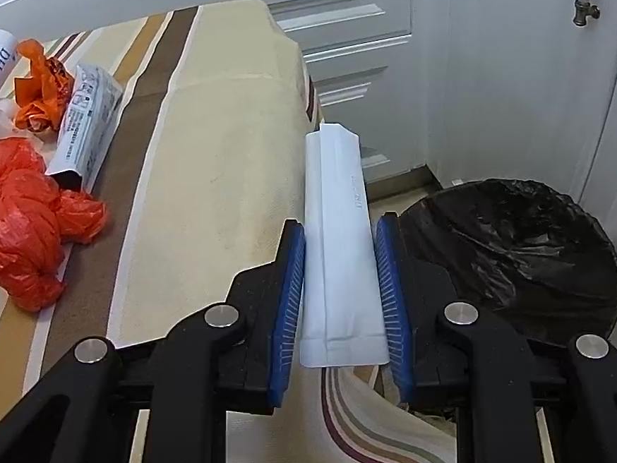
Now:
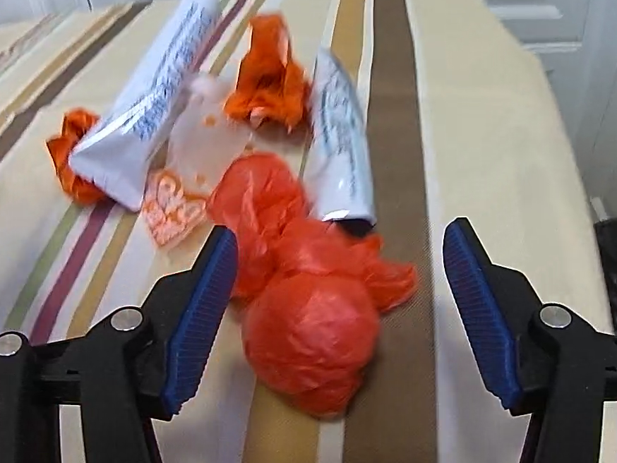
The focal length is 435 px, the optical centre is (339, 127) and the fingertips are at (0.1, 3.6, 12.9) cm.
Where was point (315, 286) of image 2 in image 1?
[9, 205]
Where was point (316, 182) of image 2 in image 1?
[52, 154]
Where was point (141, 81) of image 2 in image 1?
out of view
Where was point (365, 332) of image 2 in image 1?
[32, 228]
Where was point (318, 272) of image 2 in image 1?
[16, 196]
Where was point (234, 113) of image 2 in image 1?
[19, 122]
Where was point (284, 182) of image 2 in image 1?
[25, 156]
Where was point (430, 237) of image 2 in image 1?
[137, 187]
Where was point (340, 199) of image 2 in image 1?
[59, 161]
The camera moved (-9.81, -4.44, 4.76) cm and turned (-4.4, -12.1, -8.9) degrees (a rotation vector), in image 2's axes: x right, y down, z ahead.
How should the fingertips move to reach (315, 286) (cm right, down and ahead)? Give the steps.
In image 1: (9, 205)
Lens distortion: too large to triangulate
Estimated depth ≈ 11.5 cm
Right of the camera ≈ -0.7 cm
Down from the camera ≈ 4.4 cm
Offset = (right, down, depth) - fingertips = (-0.7, 4.4, 11.5) - (0.1, 3.6, 12.9) = (-0.8, 0.8, -1.4) cm
Would the fingertips close on that exact spot? yes
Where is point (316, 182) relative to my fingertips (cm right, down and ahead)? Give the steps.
In image 1: (52, 154)
Lens distortion: too large to triangulate
Estimated depth ≈ 17.4 cm
Right of the camera = (x - centre x) · depth / focal length = (316 - 339) · 17.4 / 435 = -0.9 cm
Down from the camera = (y - centre y) · depth / focal length = (182 - 127) · 17.4 / 435 = 2.2 cm
Offset = (right, down, depth) - fingertips = (-0.9, 2.2, 17.4) - (0.1, 3.6, 12.9) = (-1.0, -1.4, 4.5) cm
Would the fingertips close on that exact spot? no
